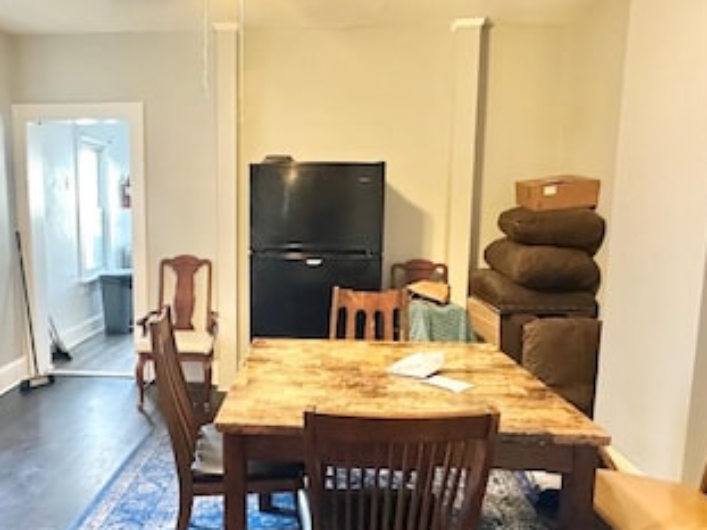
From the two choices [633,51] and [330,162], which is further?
[330,162]

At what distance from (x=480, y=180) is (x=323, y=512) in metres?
3.31

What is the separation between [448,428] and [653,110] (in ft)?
7.01

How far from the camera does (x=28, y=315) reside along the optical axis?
4.45 meters

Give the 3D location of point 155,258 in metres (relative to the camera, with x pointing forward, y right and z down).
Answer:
(4.53, -1.51, -0.05)

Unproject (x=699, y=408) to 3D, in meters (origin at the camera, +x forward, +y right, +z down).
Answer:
(2.61, 1.31, 0.56)

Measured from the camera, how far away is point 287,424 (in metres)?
1.64

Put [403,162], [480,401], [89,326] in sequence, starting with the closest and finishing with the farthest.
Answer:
1. [480,401]
2. [403,162]
3. [89,326]

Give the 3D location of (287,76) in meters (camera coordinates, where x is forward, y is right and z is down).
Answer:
(4.46, -0.50, -1.34)

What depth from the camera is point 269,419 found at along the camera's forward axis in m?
1.68

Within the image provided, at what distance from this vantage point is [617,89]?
12.2 ft

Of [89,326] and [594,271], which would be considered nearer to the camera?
[594,271]

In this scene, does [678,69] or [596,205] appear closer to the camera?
[678,69]

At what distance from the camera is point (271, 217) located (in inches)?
160

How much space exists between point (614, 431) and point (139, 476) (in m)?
2.34

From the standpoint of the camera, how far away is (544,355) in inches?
139

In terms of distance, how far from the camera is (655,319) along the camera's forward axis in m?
2.86

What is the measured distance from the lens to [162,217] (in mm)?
4502

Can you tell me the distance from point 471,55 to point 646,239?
6.55ft

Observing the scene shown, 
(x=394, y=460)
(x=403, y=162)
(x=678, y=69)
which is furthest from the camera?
(x=403, y=162)

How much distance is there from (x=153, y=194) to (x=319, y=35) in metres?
1.64

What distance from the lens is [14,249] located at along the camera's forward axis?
432 cm

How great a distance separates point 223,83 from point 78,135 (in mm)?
2494
